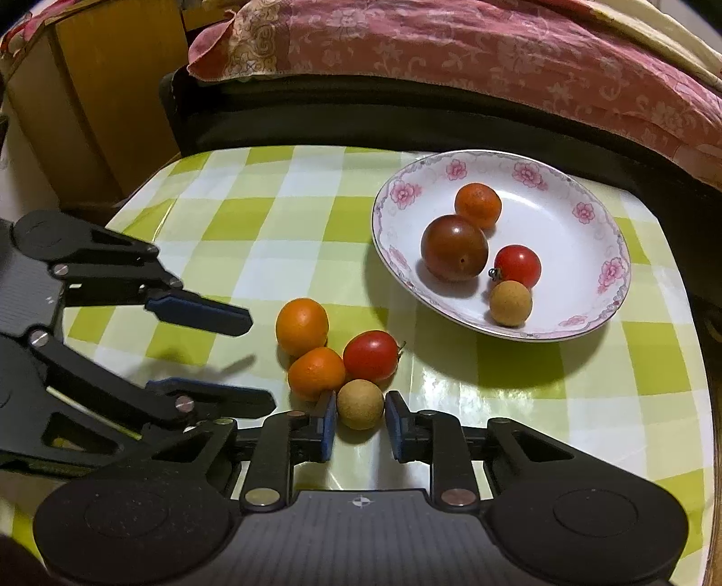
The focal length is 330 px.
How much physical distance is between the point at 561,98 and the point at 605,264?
0.169 metres

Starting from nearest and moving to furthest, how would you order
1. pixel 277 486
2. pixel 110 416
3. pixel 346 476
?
1. pixel 277 486
2. pixel 110 416
3. pixel 346 476

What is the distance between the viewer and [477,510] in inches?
1.94

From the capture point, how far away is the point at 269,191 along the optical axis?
0.288 m

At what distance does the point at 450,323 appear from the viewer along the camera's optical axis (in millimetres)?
199

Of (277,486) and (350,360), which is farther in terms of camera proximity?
(350,360)

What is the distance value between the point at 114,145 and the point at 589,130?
845 millimetres

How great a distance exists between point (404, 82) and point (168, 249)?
0.879ft

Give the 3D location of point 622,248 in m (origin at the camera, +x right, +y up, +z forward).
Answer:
(0.178, 0.048, 0.174)

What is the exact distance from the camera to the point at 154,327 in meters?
0.214

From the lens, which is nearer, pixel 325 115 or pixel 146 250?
pixel 146 250

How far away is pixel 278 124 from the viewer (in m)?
0.314

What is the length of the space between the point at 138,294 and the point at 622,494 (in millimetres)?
180

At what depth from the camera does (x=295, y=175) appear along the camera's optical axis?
0.970ft

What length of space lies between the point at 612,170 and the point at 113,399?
402 millimetres

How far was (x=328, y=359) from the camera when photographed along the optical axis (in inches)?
6.66

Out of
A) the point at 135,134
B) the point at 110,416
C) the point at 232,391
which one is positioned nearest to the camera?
the point at 110,416

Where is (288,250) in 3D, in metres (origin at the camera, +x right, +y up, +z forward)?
(-0.056, 0.051, 0.246)

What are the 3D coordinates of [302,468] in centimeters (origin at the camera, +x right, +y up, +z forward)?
(-3.1, -7.8, 15.9)

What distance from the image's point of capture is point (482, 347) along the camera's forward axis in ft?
0.616

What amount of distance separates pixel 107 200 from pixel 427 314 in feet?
2.654

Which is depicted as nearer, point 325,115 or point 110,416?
point 110,416

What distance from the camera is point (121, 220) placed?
296 mm
